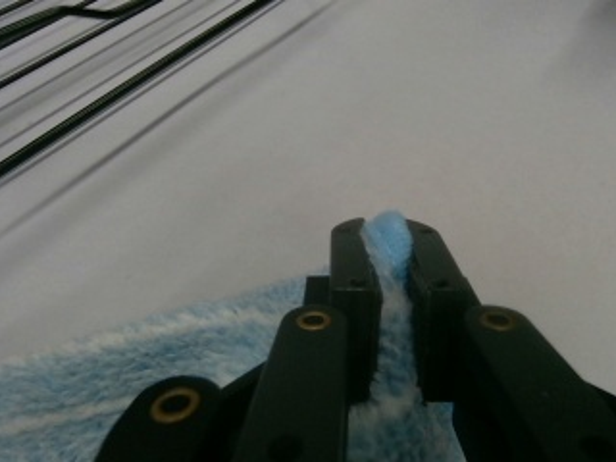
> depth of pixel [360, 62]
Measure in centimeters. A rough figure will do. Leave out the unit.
22
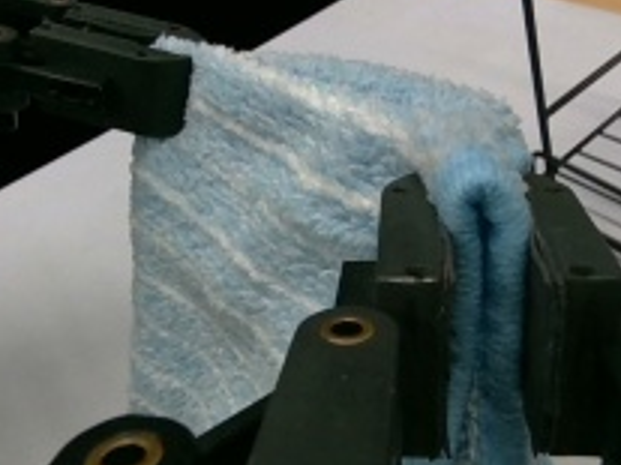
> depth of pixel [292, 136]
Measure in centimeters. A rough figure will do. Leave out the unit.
15
